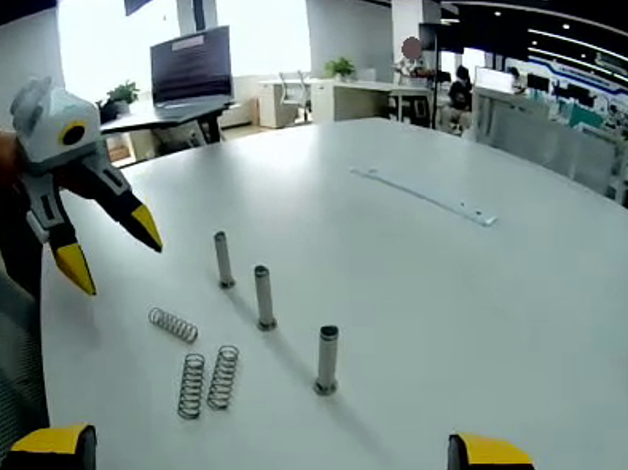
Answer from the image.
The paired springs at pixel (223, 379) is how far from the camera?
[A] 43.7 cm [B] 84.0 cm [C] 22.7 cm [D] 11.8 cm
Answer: [C] 22.7 cm
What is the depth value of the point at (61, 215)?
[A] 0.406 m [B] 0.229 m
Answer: [B] 0.229 m
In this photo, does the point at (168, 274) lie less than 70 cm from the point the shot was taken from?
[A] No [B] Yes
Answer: [B] Yes
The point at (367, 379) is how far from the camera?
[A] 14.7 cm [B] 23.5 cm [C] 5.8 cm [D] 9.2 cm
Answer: [B] 23.5 cm
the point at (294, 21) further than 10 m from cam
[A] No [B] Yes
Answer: [A] No
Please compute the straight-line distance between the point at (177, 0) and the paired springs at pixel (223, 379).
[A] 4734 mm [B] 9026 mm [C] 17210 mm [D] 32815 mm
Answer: [A] 4734 mm
